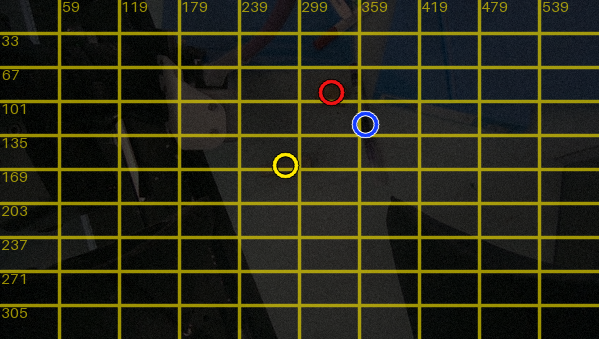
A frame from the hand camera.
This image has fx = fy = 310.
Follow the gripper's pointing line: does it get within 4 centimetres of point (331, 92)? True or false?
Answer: false
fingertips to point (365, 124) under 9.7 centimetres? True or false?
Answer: false
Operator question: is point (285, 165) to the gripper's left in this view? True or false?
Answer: true
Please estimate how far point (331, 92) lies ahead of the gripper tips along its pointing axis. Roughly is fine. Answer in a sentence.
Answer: The along-axis distance from the fingertips to point (331, 92) works out to 20 centimetres.
